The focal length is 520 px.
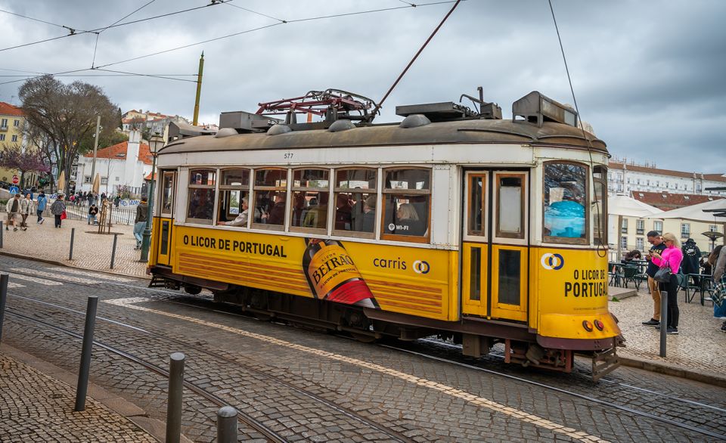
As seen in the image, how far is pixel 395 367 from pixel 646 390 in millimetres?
2980

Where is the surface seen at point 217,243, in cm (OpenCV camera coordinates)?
(-258, 39, 915)

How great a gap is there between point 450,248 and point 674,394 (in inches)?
122

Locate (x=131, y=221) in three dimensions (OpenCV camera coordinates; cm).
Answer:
(-1502, 2, 3362)

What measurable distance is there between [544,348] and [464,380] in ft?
3.44

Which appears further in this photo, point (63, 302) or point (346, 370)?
point (63, 302)

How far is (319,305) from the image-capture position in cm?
811

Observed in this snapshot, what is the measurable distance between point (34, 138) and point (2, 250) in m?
49.1

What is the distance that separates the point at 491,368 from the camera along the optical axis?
665cm

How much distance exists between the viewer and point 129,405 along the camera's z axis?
182 inches

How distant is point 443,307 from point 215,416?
3.08 metres

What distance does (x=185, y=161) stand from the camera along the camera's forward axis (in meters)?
9.93

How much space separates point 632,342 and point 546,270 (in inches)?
143

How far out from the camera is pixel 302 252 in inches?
313

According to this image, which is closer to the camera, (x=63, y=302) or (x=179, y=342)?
(x=179, y=342)

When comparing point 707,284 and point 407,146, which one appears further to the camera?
point 707,284

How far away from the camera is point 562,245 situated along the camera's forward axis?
6121 mm

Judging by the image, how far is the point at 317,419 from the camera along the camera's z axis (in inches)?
182

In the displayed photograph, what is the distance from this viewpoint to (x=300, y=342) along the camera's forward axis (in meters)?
7.36

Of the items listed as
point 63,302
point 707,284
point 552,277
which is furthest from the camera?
point 707,284

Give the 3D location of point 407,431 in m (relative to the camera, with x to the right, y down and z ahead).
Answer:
(0.39, 1.81, 4.45)

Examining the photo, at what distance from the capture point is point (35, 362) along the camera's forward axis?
572 centimetres

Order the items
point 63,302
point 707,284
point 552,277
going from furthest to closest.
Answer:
point 707,284, point 63,302, point 552,277
